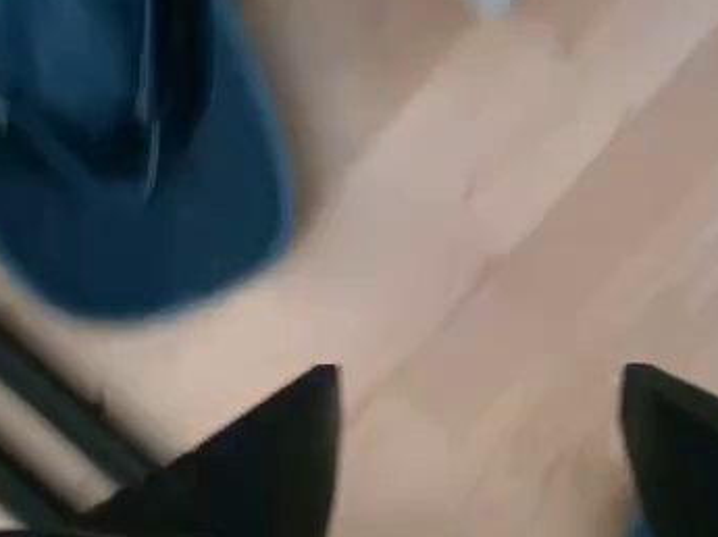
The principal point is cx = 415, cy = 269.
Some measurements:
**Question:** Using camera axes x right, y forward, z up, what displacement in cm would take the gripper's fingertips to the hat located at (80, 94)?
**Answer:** (-17.8, 22.5, 10.6)

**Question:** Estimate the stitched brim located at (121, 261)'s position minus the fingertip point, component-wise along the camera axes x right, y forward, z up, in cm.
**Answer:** (-16.1, 23.6, 2.3)

